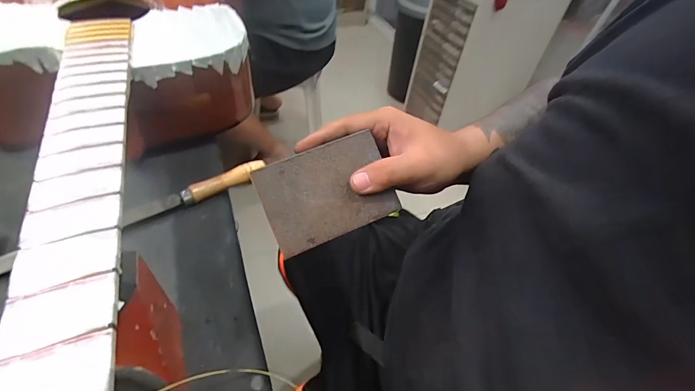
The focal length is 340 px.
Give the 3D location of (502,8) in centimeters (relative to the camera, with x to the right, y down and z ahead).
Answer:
(51.3, -62.4, 114.1)

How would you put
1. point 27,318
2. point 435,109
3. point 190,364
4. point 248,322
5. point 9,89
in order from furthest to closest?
point 435,109
point 9,89
point 248,322
point 190,364
point 27,318

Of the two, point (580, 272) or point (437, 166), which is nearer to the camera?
point (580, 272)

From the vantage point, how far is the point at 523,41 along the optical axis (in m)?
1.24

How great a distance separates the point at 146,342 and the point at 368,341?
1.026 feet

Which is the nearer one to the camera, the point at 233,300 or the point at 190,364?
the point at 190,364

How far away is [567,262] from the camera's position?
177 millimetres

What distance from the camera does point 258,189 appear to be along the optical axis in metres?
0.24

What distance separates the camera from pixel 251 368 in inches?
9.56

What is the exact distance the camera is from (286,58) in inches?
41.01

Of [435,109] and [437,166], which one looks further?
[435,109]

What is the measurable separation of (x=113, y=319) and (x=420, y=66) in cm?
144.2

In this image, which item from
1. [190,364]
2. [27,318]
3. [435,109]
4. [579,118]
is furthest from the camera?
[435,109]

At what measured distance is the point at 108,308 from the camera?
15.9 cm

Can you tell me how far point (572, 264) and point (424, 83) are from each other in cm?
137.3

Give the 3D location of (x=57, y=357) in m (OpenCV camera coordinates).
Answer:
(-0.127, 0.071, 0.143)

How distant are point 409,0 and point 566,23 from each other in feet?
2.28

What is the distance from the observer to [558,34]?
1302 millimetres

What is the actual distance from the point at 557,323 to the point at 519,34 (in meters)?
1.30

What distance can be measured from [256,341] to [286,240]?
0.287 feet

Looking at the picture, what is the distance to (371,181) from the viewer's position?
25.0cm

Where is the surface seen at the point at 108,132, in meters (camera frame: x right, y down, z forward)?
(-0.174, -0.046, 0.237)

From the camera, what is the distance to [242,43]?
371mm
